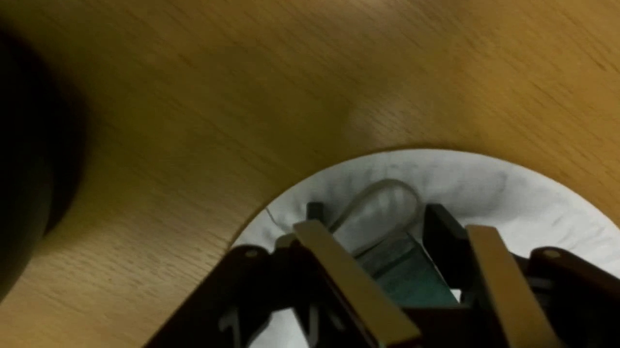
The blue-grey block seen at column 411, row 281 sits 16.3 cm from the camera.
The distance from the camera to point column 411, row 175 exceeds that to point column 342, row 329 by 8.1 cm.
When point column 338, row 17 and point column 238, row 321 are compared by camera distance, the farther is point column 338, row 17.
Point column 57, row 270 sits 18.2 cm from the camera.
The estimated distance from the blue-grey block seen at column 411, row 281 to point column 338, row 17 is 12.2 cm.
